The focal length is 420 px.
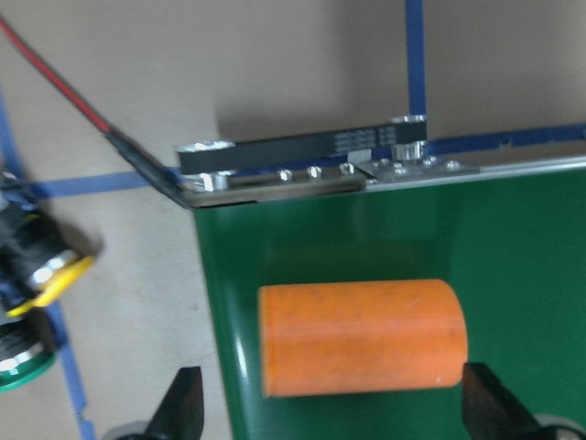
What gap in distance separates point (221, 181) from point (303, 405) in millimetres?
126

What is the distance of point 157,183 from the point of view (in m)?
0.26

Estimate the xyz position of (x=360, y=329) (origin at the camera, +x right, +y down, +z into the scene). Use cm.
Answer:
(2.9, 4.8, 19.1)

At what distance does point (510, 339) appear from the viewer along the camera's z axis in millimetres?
223

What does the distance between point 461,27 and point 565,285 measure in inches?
6.28

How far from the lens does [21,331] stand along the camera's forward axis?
10.76 inches

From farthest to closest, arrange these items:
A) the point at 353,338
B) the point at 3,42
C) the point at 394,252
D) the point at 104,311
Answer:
the point at 104,311 > the point at 3,42 > the point at 394,252 > the point at 353,338

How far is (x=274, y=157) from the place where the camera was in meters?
0.21

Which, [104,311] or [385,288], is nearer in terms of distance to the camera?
[385,288]

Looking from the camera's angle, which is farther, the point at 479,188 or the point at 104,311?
the point at 104,311

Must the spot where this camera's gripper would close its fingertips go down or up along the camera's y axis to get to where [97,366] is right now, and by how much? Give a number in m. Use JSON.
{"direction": "down", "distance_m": 0.044}

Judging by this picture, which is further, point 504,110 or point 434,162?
point 504,110

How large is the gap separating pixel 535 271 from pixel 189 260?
8.03 inches

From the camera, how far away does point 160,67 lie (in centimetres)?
25.4

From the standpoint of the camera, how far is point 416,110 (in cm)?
26.6

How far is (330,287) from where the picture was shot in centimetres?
20.6

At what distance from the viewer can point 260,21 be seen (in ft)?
0.82

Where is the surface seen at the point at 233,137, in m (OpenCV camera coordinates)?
(-0.038, -0.053, 0.265)

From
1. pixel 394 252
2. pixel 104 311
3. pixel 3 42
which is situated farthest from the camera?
pixel 104 311

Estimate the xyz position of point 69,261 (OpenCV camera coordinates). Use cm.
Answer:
(-13.9, 2.5, 26.1)

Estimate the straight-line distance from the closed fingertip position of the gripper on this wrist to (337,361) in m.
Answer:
0.03

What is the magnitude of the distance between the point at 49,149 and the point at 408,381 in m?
0.24

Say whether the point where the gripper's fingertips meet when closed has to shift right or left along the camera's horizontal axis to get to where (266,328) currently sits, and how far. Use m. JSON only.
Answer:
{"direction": "left", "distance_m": 0.025}

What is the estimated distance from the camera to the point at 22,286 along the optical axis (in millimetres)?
256

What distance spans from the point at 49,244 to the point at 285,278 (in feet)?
0.50

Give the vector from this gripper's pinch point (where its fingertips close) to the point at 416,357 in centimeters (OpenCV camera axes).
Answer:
(4.1, 0.3, 2.9)

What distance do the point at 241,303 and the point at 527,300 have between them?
14.7 centimetres
